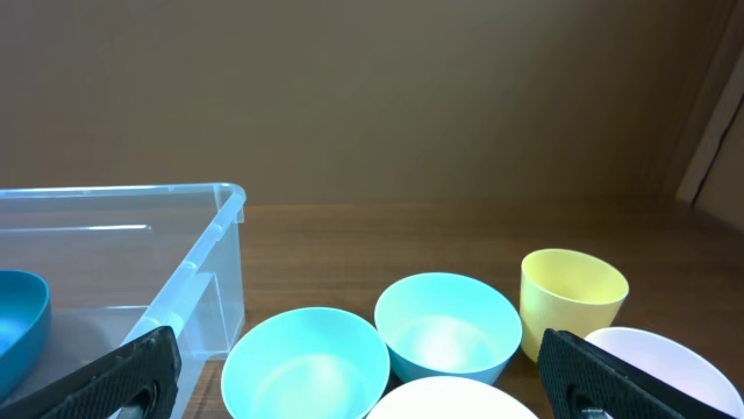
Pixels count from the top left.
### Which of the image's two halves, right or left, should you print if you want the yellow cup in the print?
right

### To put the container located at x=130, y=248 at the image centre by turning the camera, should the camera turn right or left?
left

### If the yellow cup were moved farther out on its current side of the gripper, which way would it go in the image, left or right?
right

